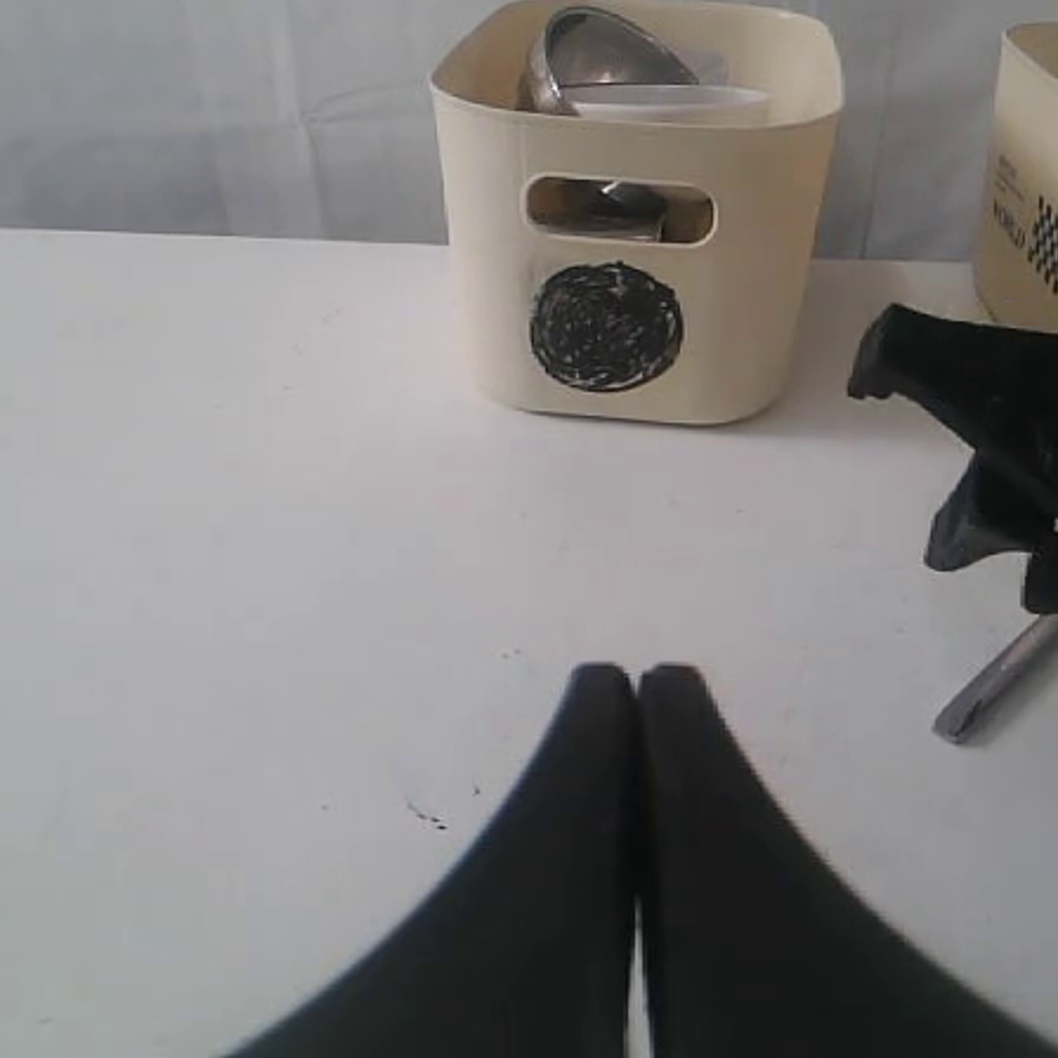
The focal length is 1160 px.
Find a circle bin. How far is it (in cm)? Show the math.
Position in the image: (674, 327)
Opposite edges: (444, 197), (814, 220)
Span in pixels = sqrt((814 - 444)^2 + (220 - 197)^2) = 371 px
Real span: about 17.6 cm
Distance = focal length * real span / span in pixels = 1160 * 17.6 / 371 = 55.0 cm
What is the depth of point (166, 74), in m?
0.81
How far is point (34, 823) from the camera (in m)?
0.36
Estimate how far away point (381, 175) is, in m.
0.82
